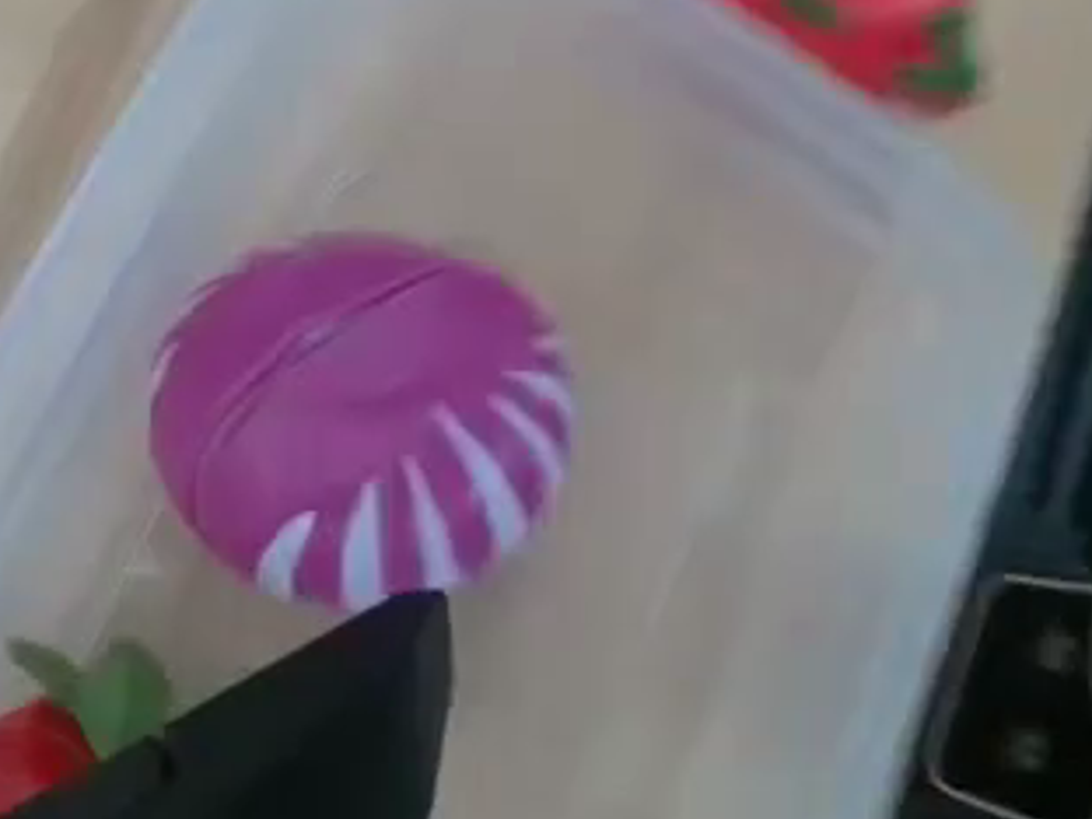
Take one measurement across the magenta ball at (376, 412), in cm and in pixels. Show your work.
Physical span ≈ 5.2 cm
Endpoints: (155, 468), (565, 365)
Apparent span = √((565 - 155)² + (468 - 365)²) = 423 px
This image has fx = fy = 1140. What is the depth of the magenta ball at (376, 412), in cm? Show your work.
Distance from the camera = focal length · physical span / apparent span = 1140 · 5.2 / 423 = 14.0 cm
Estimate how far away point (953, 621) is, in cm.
22.6
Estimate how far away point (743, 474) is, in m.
0.210
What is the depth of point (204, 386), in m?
0.135
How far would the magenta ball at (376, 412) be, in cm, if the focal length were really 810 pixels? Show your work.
Distance from the camera = focal length · physical span / apparent span = 810 · 5.2 / 423 = 10.0 cm
